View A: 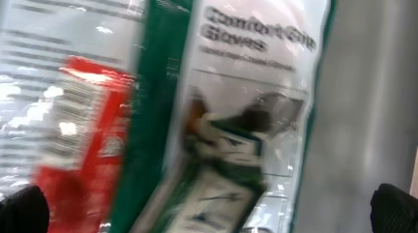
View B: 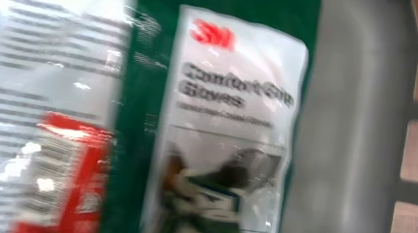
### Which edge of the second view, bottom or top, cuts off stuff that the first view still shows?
Bottom.

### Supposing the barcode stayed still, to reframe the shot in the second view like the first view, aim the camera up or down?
Down.

